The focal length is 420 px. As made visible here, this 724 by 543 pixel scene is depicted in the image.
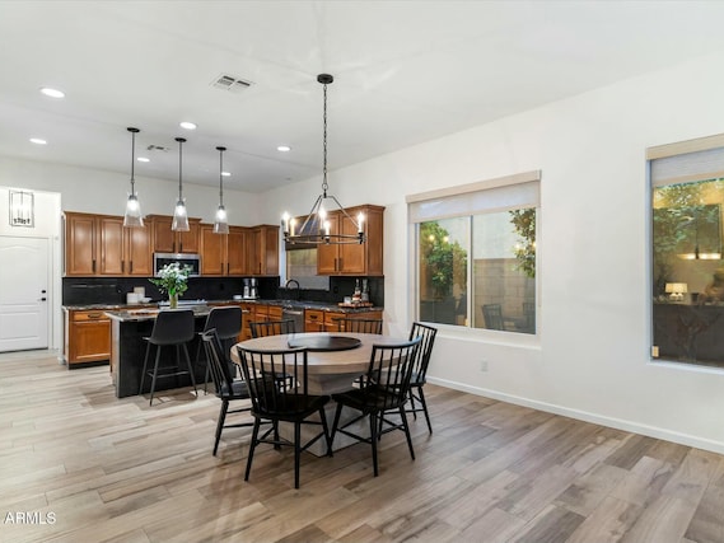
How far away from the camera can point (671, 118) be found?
331 centimetres

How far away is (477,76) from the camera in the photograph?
3498 millimetres

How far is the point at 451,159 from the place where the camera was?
16.1 feet

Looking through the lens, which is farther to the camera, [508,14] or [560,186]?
[560,186]

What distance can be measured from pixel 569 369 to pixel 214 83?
160 inches

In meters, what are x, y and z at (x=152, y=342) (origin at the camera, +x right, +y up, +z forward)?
(-2.21, -0.75, 4.51)

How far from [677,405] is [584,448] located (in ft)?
2.74

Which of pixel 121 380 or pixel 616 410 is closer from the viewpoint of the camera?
pixel 616 410

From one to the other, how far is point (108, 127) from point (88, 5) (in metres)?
2.42

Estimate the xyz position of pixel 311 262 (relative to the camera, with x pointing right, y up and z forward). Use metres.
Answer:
(-0.86, 0.15, 7.21)

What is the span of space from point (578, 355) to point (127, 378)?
4.65 metres

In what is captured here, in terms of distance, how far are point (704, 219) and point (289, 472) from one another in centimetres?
369

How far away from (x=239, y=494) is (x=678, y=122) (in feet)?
13.7

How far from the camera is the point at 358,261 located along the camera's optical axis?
5678 mm

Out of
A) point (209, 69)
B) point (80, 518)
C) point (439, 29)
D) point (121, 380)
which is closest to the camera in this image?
point (80, 518)

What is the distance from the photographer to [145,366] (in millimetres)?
4768

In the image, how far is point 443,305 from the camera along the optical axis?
5.22 m

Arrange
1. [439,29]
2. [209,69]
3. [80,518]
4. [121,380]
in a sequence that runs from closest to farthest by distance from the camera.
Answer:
[80,518], [439,29], [209,69], [121,380]

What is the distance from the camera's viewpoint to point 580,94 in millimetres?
3789

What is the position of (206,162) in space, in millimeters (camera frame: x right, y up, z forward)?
(-2246, 1586, 6187)

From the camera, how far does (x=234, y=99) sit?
400cm

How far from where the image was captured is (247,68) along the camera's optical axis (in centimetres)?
339

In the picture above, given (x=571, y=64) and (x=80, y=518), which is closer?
(x=80, y=518)
